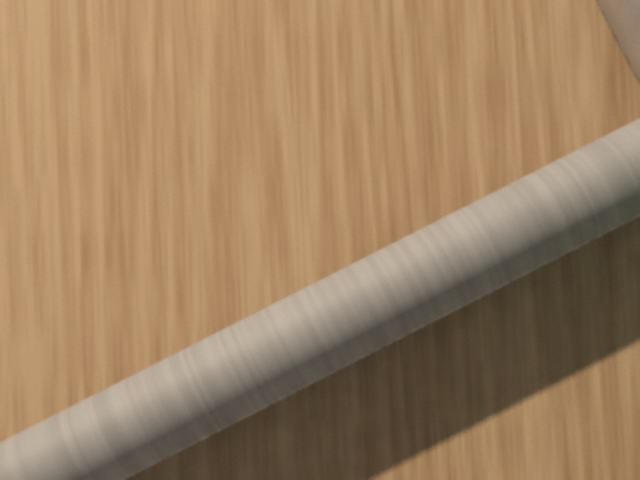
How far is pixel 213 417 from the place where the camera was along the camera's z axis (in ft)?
1.039

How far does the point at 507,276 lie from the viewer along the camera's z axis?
1.060 ft

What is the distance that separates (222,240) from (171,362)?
0.138 ft

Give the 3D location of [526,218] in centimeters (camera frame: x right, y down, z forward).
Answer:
(5.7, -0.6, 31.9)

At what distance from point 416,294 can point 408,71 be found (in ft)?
0.236

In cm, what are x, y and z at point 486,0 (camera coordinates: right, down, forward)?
(5.0, -7.2, 34.9)

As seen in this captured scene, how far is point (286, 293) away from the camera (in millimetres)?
342

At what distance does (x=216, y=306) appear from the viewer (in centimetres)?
34.2

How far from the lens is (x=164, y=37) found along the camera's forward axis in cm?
34.7

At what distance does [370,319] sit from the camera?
1.039 feet

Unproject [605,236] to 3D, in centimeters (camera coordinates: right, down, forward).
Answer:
(8.5, -0.1, 34.4)

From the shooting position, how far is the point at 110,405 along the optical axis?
316 millimetres

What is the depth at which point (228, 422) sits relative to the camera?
32.1cm

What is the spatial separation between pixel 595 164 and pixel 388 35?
0.074 metres

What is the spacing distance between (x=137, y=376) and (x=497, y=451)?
0.107m

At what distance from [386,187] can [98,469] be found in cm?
11.5

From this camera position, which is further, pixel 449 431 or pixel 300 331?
pixel 449 431

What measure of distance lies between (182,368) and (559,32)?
0.150 metres

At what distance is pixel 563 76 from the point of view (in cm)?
34.8

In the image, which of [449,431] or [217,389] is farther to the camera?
[449,431]

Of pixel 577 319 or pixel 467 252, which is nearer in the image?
pixel 467 252
